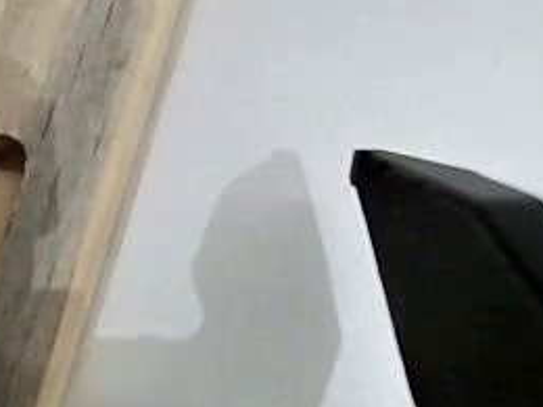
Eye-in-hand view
- how far away is the spot at <49, 376> from the spot at <314, 51>
Report lengths in cm. Leave out the unit.
= 8.1
- Depth estimate for the spot at <117, 403>, please. Report lengths in cm. Leave out the unit.
= 12.0
- Is the spot at <314, 51> or the spot at <126, 28> the nearer one?
= spot at <126, 28>
- Give me the range from the camera to the spot at <49, 376>. Report lengths in cm. Leave out the unit.
= 9.7
- Range to the spot at <491, 249>? Report lengths in cm. Leave out the unit.
= 7.2
- Given the spot at <416, 201> and the spot at <333, 124>, return the one closer to the camera.
= spot at <416, 201>
